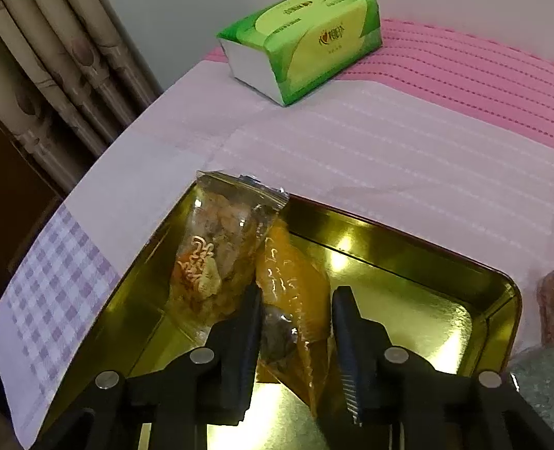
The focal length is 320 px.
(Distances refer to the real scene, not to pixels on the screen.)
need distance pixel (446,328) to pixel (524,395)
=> 0.056m
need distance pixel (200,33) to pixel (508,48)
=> 0.553m
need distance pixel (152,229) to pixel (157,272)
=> 0.072m
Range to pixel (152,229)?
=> 0.236m
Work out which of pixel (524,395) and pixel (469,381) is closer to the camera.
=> pixel (469,381)
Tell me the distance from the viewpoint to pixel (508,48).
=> 0.230m
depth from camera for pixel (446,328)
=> 0.139m
